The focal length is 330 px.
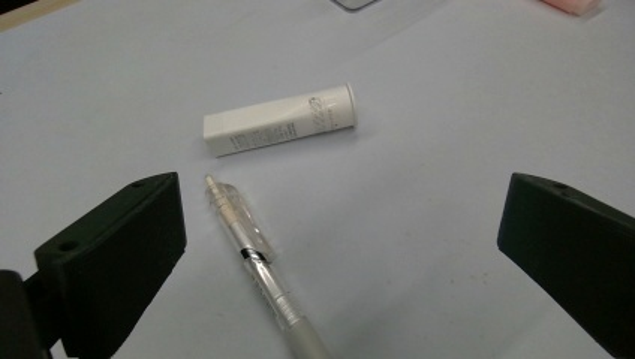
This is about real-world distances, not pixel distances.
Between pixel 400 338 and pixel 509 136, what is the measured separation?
129mm

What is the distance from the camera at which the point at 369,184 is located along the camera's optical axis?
0.591ft

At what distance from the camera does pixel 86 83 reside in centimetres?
25.8

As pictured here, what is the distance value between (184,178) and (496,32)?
24.1 centimetres

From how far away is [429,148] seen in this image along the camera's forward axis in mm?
189

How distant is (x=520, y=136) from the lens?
7.33 inches

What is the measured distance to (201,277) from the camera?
162mm

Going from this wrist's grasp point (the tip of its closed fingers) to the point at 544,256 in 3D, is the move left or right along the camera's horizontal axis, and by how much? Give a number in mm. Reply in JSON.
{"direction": "right", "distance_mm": 47}

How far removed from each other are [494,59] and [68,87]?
0.323 metres

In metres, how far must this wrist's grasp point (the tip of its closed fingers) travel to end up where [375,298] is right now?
0.061

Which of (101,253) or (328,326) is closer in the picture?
(101,253)

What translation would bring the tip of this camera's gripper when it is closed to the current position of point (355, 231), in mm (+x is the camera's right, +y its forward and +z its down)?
(10, 53, 19)

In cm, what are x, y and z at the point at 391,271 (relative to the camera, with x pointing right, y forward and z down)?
(3.5, 15.4, 4.4)

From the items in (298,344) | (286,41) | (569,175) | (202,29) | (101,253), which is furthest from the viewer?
(202,29)

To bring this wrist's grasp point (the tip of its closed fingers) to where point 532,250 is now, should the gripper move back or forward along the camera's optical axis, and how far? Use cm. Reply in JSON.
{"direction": "back", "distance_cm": 3.0}

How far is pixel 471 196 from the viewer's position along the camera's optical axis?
17.0 cm

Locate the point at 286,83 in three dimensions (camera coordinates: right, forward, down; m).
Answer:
(-0.022, 0.233, -0.069)

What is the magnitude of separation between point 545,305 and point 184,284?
0.166 meters

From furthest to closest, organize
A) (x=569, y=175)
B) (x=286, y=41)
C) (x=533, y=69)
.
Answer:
(x=286, y=41) → (x=533, y=69) → (x=569, y=175)

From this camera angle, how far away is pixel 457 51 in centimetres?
23.1

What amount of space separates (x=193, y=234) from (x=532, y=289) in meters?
0.166

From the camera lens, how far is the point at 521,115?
0.637 feet

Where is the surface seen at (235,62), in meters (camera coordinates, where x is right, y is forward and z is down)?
(-0.063, 0.251, -0.091)

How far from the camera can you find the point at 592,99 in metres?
0.195

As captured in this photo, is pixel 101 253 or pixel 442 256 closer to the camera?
pixel 101 253

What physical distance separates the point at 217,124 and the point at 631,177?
223mm

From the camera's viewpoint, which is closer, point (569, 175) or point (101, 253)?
point (101, 253)
